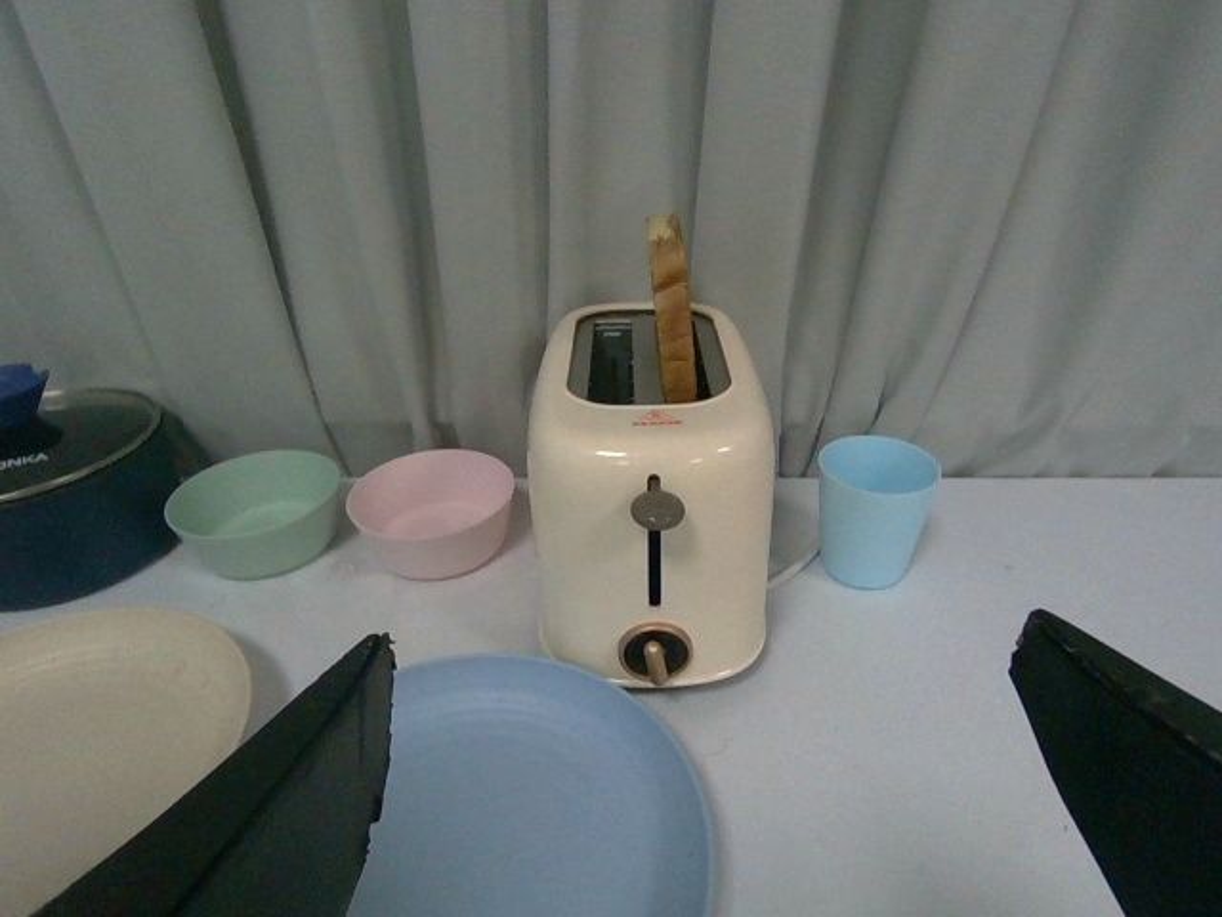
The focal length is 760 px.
For my lab report, what is the width of the toaster (meters)?
0.123 metres
What distance is there between the blue plate located at [537, 786] and the toaster located at [594, 507] (meters)?
0.143 metres
distance camera the blue plate
(Unit: meters)
0.378 metres
